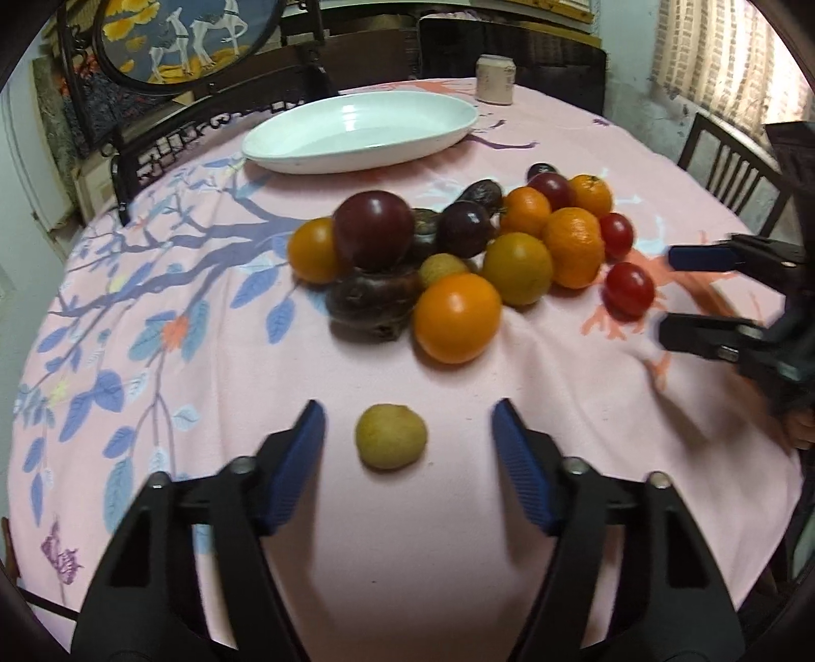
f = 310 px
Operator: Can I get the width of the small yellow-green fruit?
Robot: It's about 2.7 cm across.
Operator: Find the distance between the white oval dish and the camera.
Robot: Looks like 31.5 cm.
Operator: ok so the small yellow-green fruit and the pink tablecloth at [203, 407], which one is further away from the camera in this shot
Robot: The more distant is the pink tablecloth.
